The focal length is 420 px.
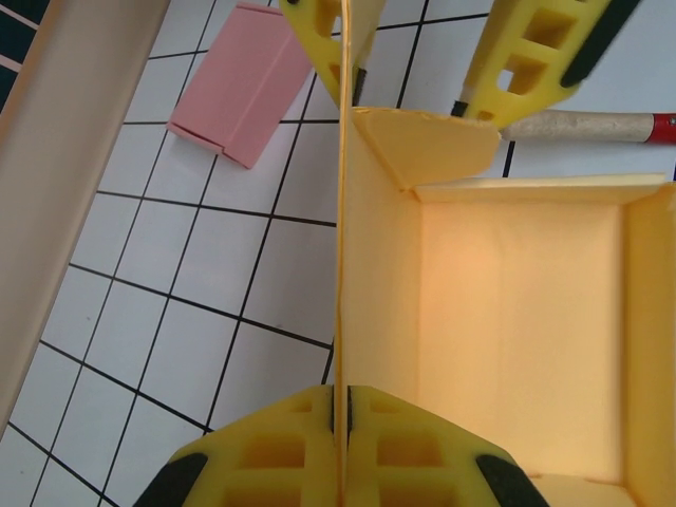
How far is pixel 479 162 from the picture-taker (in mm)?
143

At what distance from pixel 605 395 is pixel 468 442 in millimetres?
175

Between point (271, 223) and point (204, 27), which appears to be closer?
point (271, 223)

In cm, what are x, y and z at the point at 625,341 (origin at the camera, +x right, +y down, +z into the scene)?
(13.8, 4.1, 19.7)

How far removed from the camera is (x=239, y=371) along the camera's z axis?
36.6cm

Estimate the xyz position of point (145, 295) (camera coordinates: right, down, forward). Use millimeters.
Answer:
(-206, 42, 448)

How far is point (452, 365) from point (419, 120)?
0.485ft

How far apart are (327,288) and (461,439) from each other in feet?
0.924

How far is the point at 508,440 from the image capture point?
210 millimetres

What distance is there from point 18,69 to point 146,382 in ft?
1.308

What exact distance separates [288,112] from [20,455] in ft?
1.602

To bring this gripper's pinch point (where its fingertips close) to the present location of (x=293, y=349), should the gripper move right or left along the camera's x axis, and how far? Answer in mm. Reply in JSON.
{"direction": "left", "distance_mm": 37}

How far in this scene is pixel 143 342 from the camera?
0.431m

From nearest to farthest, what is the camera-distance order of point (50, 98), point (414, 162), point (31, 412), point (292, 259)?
point (414, 162), point (292, 259), point (31, 412), point (50, 98)

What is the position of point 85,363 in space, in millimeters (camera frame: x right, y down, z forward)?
(-281, 121, 464)

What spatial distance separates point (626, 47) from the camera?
0.942 ft

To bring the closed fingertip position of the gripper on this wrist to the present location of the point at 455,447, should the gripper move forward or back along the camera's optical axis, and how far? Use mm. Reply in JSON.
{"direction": "back", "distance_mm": 29}

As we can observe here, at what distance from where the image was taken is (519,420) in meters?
0.210

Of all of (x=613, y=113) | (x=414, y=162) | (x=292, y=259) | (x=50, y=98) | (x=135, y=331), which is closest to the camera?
(x=414, y=162)

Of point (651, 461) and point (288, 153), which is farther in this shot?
point (288, 153)

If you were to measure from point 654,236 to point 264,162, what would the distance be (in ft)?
1.087

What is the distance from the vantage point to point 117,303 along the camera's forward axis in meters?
0.466

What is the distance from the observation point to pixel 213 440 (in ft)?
0.221

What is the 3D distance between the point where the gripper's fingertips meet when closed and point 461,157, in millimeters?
90

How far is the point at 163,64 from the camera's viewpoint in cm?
55.6

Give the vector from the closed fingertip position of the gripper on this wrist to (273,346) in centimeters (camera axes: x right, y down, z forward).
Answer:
(-5.5, 4.4, 26.3)

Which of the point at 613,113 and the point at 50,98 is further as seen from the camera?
the point at 50,98
